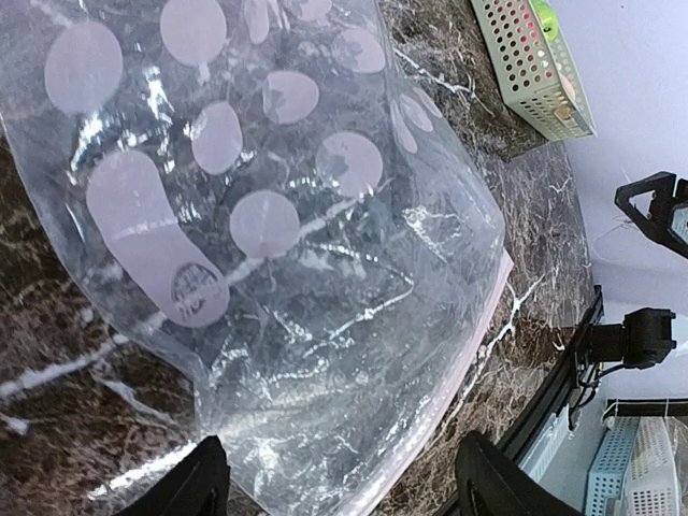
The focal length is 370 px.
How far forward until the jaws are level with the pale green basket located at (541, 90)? 33.3 cm
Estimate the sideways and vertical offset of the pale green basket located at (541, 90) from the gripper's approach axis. right: 23.1 cm, then up: 12.3 cm
